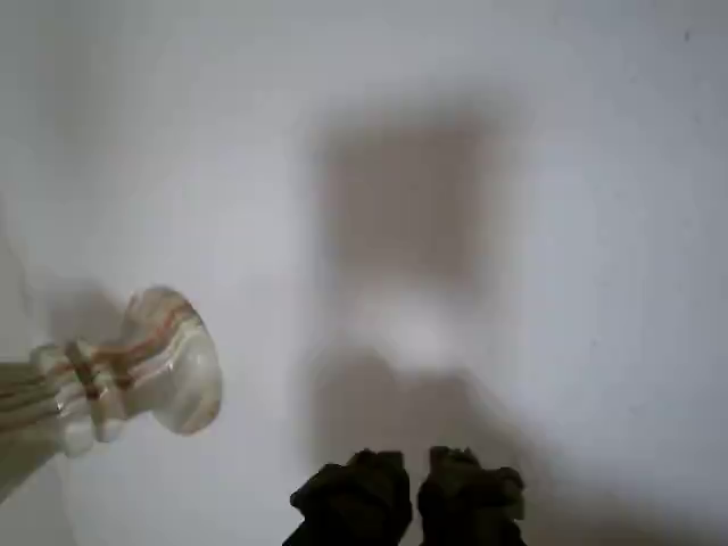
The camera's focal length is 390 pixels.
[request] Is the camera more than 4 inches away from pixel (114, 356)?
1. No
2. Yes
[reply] 2.
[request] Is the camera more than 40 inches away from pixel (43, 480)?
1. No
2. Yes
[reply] 1.
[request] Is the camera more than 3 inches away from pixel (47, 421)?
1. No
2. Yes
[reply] 2.
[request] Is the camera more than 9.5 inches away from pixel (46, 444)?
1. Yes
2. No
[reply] 2.
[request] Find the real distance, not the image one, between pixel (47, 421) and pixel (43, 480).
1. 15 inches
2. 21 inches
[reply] 1.
